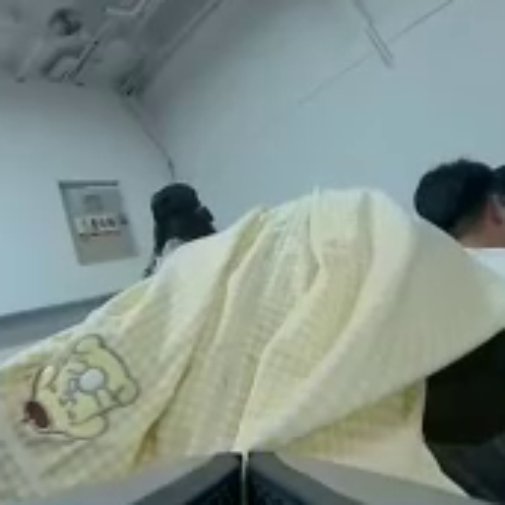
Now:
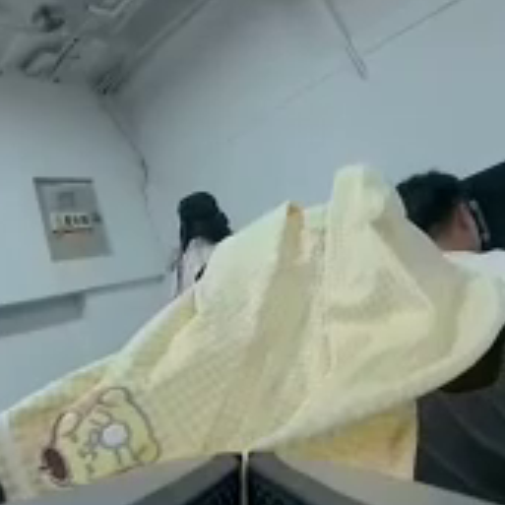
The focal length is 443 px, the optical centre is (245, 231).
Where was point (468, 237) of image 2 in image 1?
[502, 232]
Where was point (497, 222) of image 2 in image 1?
out of view
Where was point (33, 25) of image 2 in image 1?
[51, 29]
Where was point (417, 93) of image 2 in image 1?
[446, 79]
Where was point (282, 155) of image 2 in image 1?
[308, 149]
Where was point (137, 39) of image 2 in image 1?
[158, 39]
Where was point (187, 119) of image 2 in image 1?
[211, 117]
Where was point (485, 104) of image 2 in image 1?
out of view
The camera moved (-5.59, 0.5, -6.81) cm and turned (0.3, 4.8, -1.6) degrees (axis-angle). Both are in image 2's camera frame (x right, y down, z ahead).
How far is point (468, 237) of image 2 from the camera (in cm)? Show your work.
Match in image 1: (502, 232)
Lens distortion: too large to triangulate
Depth by eye ≈ 105.2 cm
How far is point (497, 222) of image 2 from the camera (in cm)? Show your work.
Match in image 1: out of view, so can't triangulate
Depth by eye ≈ 157.8 cm
